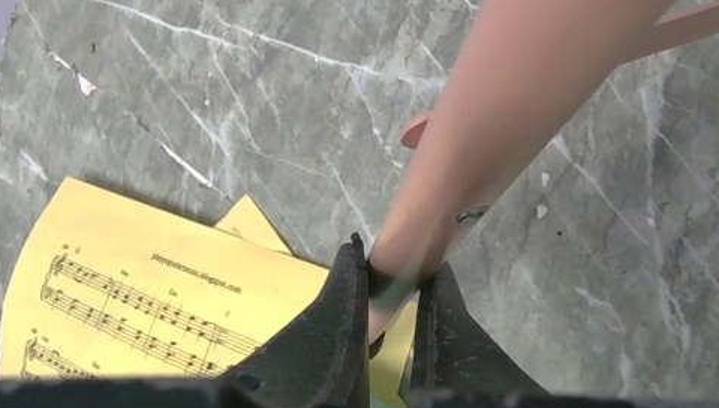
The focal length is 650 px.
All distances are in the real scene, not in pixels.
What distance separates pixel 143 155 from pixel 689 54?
0.251 meters

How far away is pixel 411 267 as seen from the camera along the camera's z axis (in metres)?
0.121

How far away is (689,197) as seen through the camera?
0.185 meters

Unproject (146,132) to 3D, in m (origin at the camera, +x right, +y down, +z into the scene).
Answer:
(-0.103, -0.035, 0.330)

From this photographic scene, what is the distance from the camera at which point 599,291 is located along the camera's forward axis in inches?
7.85

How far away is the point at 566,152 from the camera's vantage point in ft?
0.681

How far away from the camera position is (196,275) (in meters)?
0.289

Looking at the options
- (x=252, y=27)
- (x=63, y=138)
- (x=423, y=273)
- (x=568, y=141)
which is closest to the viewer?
(x=423, y=273)

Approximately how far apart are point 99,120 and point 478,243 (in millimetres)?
224

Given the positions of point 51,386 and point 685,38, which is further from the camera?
point 685,38

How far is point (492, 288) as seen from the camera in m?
0.221

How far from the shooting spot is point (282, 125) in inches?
11.01

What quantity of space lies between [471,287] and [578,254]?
0.132 feet

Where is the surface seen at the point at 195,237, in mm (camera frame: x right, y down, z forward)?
(-71, 15, 296)

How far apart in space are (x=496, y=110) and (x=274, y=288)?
0.651ft

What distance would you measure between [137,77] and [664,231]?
26.1cm

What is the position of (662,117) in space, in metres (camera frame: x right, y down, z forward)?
(0.094, -0.027, 0.191)

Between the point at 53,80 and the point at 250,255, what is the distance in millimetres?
183

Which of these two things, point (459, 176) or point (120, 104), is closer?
point (459, 176)

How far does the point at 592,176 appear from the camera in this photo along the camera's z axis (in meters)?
0.203

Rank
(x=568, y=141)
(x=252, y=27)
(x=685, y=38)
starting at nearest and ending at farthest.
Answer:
1. (x=685, y=38)
2. (x=568, y=141)
3. (x=252, y=27)

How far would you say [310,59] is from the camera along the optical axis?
27.3 centimetres

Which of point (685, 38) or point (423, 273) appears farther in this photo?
point (685, 38)
